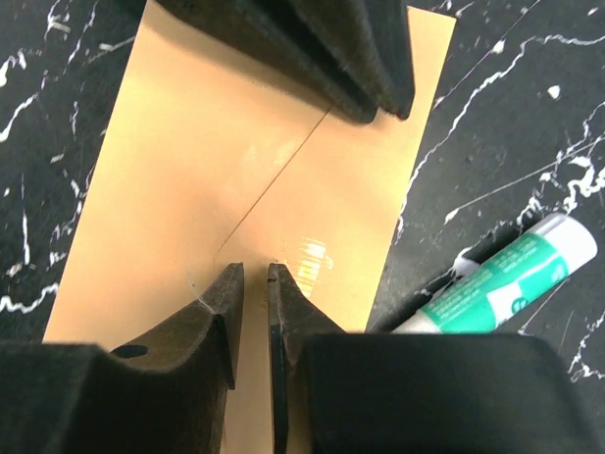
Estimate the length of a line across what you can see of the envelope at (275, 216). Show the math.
True span ≈ 10.9 cm
Edge pixels: (97, 161), (386, 250)
Span in the image = √((386 - 97)² + (250 - 161)²) = 302 px
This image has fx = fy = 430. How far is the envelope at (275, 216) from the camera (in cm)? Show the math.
Distance from the camera = focal length × true span / span in the image = 430 × 10.9 / 302 = 15.5 cm
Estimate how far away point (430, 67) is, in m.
0.157
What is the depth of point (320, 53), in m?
0.127
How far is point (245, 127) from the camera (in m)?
0.152
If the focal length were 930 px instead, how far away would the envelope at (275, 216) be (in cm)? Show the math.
Distance from the camera = focal length × true span / span in the image = 930 × 10.9 / 302 = 33.6 cm
